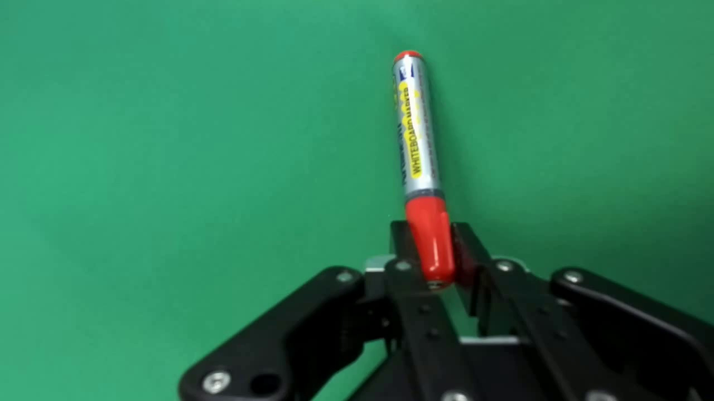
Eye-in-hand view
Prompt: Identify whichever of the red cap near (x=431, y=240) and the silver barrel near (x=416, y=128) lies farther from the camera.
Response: The silver barrel, it's more distant.

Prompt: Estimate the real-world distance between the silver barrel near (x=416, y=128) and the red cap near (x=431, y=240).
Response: It's about 5.9 cm.

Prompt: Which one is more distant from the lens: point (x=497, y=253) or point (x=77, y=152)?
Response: Point (x=77, y=152) is further.

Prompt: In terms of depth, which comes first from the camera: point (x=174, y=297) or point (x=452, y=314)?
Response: Point (x=452, y=314), I think.

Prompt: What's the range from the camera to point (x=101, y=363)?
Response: Approximately 29.3 cm.

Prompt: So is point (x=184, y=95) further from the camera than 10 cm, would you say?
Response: Yep

